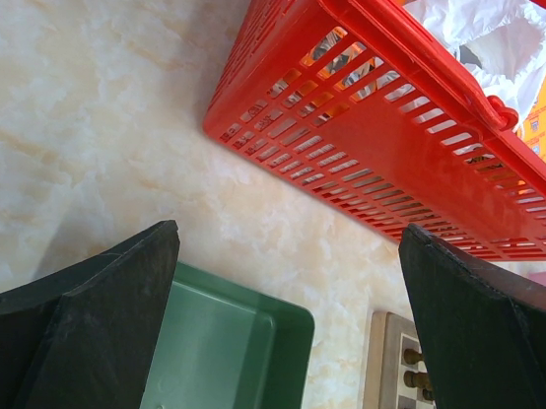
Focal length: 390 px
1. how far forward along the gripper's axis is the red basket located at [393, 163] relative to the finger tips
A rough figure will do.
I'd say 6 inches.
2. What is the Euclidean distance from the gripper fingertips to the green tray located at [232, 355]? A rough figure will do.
Around 9 inches, I'd say.
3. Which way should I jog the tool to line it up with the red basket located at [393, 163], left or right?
Right, that's it.
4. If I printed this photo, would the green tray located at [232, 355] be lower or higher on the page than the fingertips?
In the photo, the green tray located at [232, 355] appears lower than the fingertips.
